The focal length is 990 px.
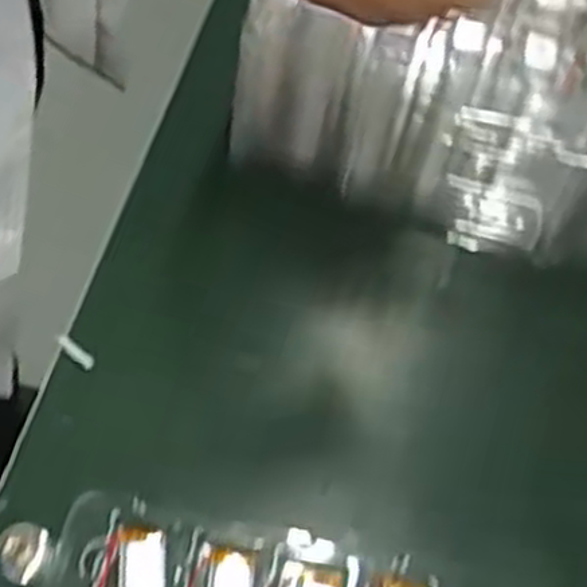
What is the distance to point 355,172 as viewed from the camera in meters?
0.577

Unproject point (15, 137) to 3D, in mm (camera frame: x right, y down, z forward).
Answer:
(-145, -81, 509)

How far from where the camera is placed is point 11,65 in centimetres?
47.1

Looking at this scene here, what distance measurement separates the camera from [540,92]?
0.504 meters

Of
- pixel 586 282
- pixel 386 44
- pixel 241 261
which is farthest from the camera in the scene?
pixel 241 261

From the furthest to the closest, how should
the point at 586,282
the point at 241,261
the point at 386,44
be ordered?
1. the point at 241,261
2. the point at 586,282
3. the point at 386,44

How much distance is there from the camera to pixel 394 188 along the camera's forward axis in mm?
557

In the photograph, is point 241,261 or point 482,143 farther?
point 241,261

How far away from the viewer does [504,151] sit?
1.715 feet

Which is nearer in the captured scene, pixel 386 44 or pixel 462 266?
pixel 386 44

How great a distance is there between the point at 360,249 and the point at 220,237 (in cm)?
9.0

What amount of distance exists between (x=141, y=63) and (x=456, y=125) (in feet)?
1.128

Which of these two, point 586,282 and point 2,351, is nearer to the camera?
point 586,282

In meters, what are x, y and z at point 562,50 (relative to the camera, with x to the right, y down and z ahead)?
(0.138, -0.125, 0.512)

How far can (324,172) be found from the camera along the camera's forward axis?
58.3cm

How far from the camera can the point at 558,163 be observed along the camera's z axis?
52.0cm

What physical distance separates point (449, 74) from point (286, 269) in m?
0.179

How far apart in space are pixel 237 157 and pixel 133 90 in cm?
24.1

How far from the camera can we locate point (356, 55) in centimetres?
50.8

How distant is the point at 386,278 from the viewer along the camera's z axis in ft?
1.981

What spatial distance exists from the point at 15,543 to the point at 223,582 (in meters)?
0.092

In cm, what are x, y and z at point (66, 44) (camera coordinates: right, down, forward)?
(-18.8, -20.6, 80.5)

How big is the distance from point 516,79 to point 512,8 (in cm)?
6.1
